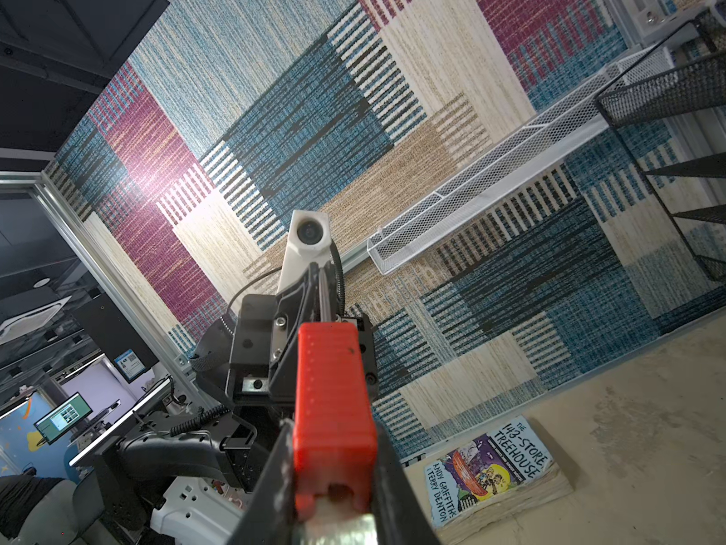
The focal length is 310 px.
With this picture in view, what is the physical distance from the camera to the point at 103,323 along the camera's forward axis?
74.3cm

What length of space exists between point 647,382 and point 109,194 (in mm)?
1029

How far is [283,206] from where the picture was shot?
0.596 meters

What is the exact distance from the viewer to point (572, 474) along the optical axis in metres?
0.459

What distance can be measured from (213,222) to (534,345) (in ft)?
2.237

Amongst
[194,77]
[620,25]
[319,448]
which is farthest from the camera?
[194,77]

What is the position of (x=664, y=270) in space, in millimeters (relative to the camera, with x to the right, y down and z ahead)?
(513, -4, 584)

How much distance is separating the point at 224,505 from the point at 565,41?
0.767m

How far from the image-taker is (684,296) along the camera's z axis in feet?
1.944

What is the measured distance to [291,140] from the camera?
563mm

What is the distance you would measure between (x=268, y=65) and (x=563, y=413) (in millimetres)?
749

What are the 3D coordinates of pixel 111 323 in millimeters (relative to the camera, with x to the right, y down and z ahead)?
(-667, 127, 748)

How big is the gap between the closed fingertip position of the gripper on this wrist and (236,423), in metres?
0.220

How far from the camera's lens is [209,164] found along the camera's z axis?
583mm

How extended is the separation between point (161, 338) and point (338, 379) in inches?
30.19

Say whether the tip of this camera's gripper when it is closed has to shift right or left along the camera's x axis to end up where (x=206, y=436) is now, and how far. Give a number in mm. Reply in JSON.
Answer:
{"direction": "left", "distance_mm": 139}

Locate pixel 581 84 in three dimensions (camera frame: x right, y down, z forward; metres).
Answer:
(0.330, -0.269, 0.502)

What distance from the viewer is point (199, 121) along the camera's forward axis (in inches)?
22.17

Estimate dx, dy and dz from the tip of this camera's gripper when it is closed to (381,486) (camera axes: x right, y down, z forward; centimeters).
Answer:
(1.5, -0.4, -2.4)

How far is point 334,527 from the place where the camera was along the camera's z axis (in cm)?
6.8

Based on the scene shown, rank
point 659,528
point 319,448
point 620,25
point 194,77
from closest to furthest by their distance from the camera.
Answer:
point 319,448 → point 659,528 → point 620,25 → point 194,77

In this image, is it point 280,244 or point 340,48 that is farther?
point 280,244

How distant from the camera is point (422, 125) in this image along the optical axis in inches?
21.58

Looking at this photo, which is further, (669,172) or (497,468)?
(497,468)

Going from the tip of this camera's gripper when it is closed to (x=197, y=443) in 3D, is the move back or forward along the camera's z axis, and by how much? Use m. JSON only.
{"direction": "forward", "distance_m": 0.186}

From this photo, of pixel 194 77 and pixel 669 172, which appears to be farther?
pixel 194 77

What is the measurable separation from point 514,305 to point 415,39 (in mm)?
477
